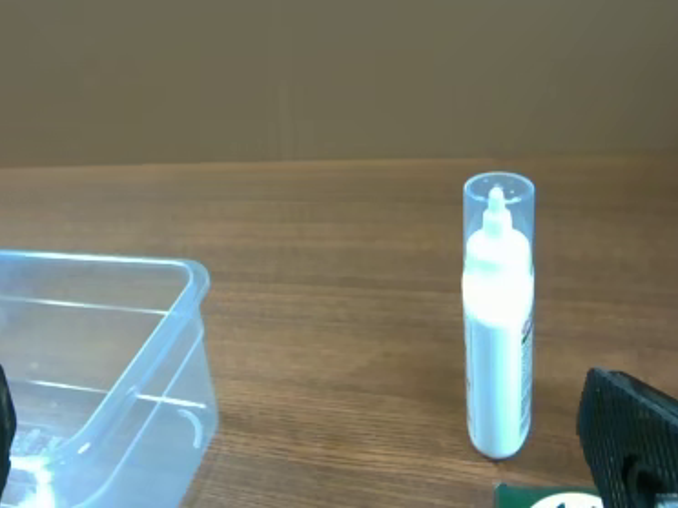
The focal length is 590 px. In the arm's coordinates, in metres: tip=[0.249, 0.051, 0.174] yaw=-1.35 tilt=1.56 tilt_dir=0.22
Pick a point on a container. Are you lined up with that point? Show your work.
Container: pixel (84, 319)
Where the gripper would land, going straight down: below the picture
Offset right in the picture: about -0.153 m
Offset up in the picture: about 0.205 m
Picture right, in the arm's axes = (cos(yaw), sin(yaw)) = (cos(-1.35), sin(-1.35)) = (0.219, -0.976)
Picture up, in the arm's axes = (-sin(yaw), cos(yaw)) = (0.976, 0.219)
Move = offset right * picture right + offset up * picture up = -0.153 * (0.219, -0.976) + 0.205 * (0.976, 0.219) = (0.167, 0.194) m
Target = tip + move = (0.249, 0.051) + (0.167, 0.194) = (0.416, 0.245) m
Distance to move = sqrt(0.167^2 + 0.194^2) = 0.256 m
Lined up (within 0.02 m)? 0.256 >= 0.02, so no
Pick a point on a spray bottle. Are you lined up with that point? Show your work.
Spray bottle: pixel (496, 192)
Where the gripper would land, going straight down: below the picture
Offset right in the picture: about 0.071 m
Offset up in the picture: about 0.152 m
Picture right, in the arm's axes = (cos(yaw), sin(yaw)) = (cos(-1.35), sin(-1.35)) = (0.219, -0.976)
Picture up, in the arm's axes = (-sin(yaw), cos(yaw)) = (0.976, 0.219)
Move = offset right * picture right + offset up * picture up = 0.071 * (0.219, -0.976) + 0.152 * (0.976, 0.219) = (0.164, -0.036) m
Target = tip + move = (0.249, 0.051) + (0.164, -0.036) = (0.413, 0.015) m
Distance to move = sqrt(0.164^2 + (-0.036)^2) = 0.168 m
Lined up (within 0.02 m)? 0.168 >= 0.02, so no
